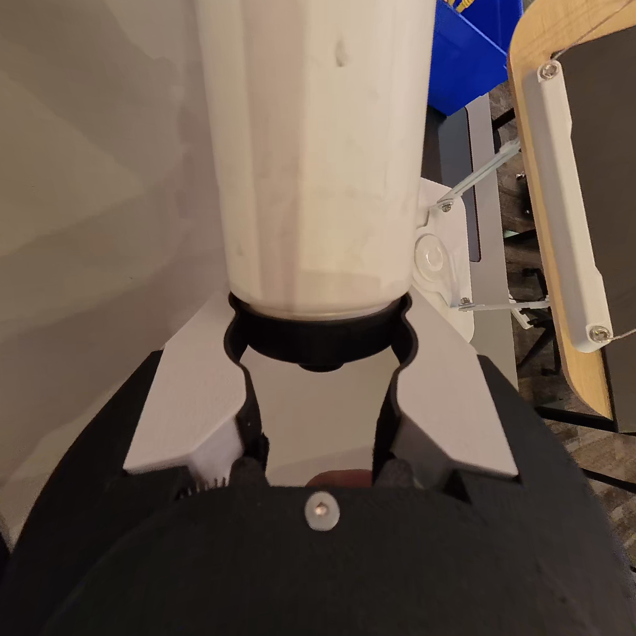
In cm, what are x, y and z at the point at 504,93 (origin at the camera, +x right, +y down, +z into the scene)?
(125.5, -151.5, 190.7)

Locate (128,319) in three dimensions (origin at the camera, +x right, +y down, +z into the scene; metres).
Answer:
(-0.145, 0.000, 0.226)

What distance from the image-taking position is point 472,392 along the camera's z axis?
7.7cm

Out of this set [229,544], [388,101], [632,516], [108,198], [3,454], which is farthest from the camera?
[632,516]

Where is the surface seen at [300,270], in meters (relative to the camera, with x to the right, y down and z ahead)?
(-0.005, -0.014, 0.085)

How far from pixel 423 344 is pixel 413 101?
6.9 cm

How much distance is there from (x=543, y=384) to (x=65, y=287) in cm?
228.9

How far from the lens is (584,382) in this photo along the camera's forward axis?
222 mm

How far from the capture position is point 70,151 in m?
0.218

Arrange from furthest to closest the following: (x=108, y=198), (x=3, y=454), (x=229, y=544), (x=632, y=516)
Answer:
(x=632, y=516) > (x=108, y=198) > (x=3, y=454) > (x=229, y=544)

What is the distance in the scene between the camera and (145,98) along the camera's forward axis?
245mm

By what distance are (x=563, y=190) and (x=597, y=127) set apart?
5.7cm

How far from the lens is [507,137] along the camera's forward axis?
1862 millimetres

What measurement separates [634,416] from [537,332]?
193.9 cm

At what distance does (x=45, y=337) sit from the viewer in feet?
0.667

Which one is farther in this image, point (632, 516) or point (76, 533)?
point (632, 516)

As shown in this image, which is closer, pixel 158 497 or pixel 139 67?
pixel 158 497

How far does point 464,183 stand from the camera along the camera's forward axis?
324mm

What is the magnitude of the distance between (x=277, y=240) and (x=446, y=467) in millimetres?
70

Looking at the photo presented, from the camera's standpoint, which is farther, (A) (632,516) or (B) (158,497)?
(A) (632,516)

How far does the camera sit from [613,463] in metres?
2.133

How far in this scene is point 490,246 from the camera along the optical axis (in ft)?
1.482

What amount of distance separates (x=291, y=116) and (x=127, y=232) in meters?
0.216
